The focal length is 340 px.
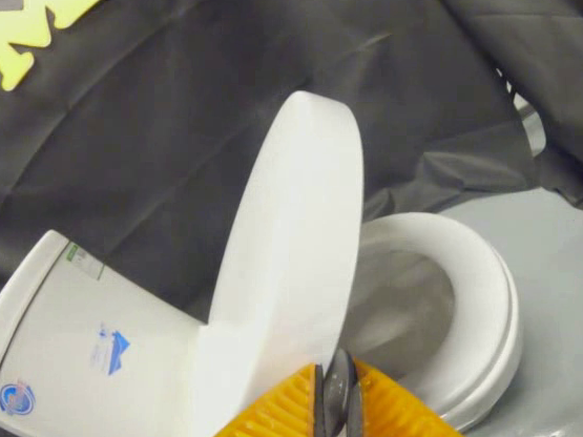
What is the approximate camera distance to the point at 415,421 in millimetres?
80

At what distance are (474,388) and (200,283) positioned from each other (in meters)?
1.040

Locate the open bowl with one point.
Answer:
[402,302]

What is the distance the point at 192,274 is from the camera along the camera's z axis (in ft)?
3.704

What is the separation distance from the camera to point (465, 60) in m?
0.737

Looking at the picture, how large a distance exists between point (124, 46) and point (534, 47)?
929mm

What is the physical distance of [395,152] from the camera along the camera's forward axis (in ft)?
3.278

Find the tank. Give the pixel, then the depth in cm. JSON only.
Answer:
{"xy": [80, 345], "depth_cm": 35.6}

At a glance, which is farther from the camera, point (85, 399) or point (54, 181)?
point (54, 181)

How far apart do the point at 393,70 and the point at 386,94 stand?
0.084 meters

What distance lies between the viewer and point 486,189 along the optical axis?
3.174 ft

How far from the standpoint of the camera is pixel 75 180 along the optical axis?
32.36 inches

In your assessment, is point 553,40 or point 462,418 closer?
point 462,418

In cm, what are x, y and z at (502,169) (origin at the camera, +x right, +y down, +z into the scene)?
(66.8, -19.0, 92.2)

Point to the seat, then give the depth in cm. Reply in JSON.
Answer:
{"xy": [481, 311], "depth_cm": 29.1}

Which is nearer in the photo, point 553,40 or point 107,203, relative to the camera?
point 553,40

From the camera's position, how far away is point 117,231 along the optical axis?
961mm

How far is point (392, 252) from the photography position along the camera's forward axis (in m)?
0.440

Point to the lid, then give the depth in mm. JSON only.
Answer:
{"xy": [291, 238], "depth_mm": 135}

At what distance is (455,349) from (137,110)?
2.966 ft

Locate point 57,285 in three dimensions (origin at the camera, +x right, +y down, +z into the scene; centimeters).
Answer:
(-34.4, 10.3, 39.1)
